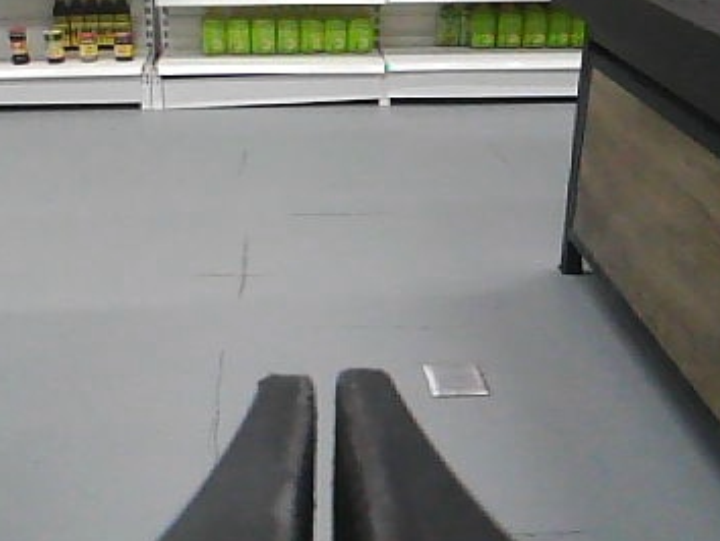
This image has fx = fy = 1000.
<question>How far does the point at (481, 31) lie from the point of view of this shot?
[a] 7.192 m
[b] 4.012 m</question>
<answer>[b]</answer>
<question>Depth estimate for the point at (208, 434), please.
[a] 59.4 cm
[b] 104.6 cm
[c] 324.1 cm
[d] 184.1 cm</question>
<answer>[d]</answer>
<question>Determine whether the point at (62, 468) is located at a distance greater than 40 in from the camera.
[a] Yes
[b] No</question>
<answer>[a]</answer>
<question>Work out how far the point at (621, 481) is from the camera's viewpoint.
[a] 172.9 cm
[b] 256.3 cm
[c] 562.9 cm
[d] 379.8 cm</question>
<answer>[a]</answer>
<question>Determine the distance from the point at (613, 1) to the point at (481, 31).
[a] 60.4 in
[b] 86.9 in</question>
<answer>[b]</answer>
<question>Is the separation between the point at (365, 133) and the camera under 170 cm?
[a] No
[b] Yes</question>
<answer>[a]</answer>
